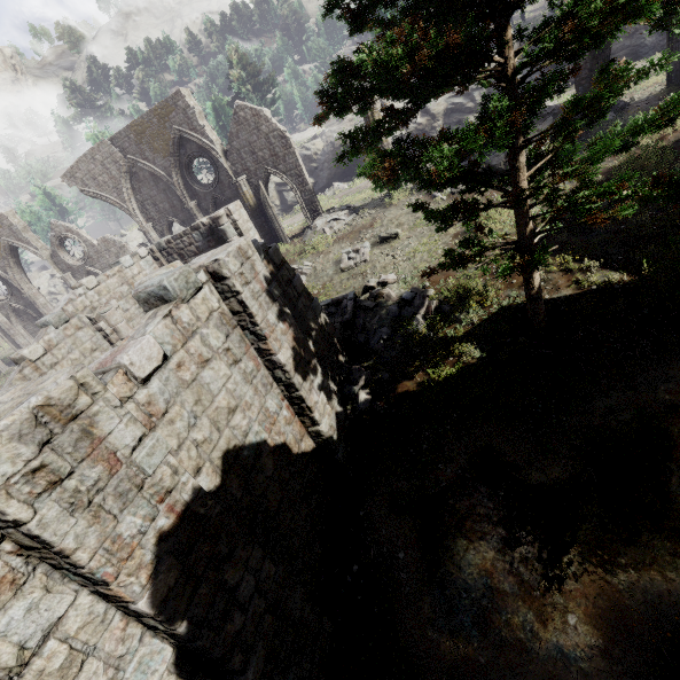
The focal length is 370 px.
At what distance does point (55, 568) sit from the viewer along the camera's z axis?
3159 millimetres

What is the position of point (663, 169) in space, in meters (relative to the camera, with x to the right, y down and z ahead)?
(9.63, -5.09, 11.31)

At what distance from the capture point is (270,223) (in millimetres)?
22950

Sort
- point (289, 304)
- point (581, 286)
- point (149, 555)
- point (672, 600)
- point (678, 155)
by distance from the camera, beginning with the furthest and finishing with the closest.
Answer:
point (678, 155) → point (581, 286) → point (289, 304) → point (672, 600) → point (149, 555)

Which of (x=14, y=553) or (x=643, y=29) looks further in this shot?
(x=643, y=29)

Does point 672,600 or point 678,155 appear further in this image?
point 678,155

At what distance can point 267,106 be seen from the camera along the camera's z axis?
3850 centimetres

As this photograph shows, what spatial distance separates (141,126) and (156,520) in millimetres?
24413

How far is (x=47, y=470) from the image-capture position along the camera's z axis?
2981 mm

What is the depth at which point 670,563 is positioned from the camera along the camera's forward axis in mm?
5336

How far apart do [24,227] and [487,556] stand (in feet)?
109

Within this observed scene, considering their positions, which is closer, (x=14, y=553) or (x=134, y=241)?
(x=14, y=553)

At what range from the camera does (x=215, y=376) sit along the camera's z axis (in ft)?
18.9

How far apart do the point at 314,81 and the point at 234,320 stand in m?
78.2

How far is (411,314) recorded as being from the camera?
11.6 meters

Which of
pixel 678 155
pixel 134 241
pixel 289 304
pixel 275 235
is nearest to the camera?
pixel 289 304

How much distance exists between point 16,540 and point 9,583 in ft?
1.08

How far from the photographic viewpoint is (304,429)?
800 centimetres

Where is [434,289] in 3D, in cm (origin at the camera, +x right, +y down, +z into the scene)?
(317, -170, 1261)

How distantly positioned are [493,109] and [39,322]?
14933mm

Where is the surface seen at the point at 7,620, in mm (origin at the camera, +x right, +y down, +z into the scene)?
(-2651, 2237, 2808)

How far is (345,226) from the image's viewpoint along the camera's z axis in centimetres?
2007

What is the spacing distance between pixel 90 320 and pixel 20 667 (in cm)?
1364
